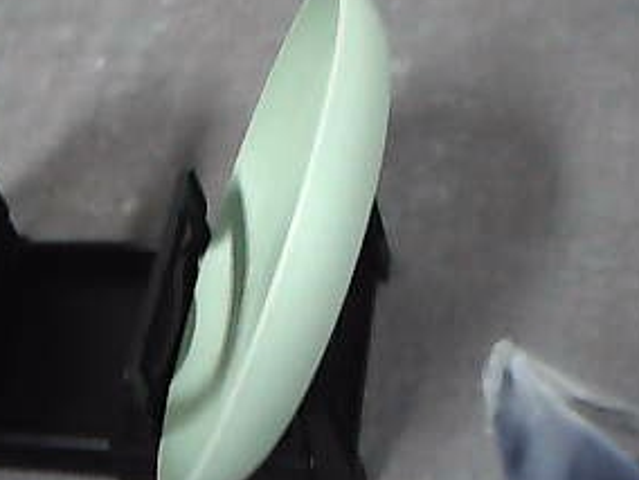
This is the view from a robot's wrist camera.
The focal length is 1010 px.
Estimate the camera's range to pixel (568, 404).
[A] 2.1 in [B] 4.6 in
B
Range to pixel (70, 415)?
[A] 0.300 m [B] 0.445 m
B
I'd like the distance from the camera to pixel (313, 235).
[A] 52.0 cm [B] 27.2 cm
B
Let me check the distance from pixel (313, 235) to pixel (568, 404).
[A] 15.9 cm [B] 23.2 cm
A
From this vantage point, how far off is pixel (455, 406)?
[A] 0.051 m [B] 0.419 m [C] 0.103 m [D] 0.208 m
B
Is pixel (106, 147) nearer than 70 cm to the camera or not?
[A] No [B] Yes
B
